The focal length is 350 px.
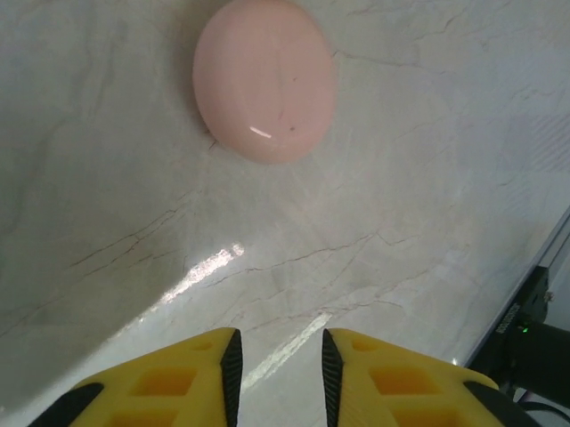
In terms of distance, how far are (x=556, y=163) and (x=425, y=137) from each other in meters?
0.277

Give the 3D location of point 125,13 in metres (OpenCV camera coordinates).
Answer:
(-0.040, -0.052, 0.090)

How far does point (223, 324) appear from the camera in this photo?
0.403 feet

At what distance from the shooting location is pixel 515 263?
0.327 m

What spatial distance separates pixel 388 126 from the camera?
0.169 metres

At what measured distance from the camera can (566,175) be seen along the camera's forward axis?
15.96 inches

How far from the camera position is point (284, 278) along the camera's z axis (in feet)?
0.455

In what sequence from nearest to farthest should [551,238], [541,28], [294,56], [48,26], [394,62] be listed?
[48,26] → [294,56] → [394,62] → [541,28] → [551,238]

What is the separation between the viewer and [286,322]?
0.143 meters

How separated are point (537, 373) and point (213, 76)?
0.353 meters

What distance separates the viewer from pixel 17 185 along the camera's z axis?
8.1cm

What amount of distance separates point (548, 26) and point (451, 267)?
0.755 feet

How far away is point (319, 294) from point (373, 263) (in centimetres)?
3.9

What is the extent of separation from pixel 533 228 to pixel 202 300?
0.366m

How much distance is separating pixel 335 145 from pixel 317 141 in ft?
0.120

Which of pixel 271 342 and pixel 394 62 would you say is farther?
pixel 394 62

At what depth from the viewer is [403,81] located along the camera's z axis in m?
0.172

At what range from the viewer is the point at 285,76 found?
0.101 metres

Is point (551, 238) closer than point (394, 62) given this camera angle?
No

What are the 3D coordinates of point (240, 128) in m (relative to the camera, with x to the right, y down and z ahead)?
(-0.011, -0.024, 0.096)

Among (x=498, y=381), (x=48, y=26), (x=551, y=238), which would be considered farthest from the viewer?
(x=551, y=238)

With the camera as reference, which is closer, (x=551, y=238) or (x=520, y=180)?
(x=520, y=180)

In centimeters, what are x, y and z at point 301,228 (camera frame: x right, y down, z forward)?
(0.9, 0.5, 14.1)
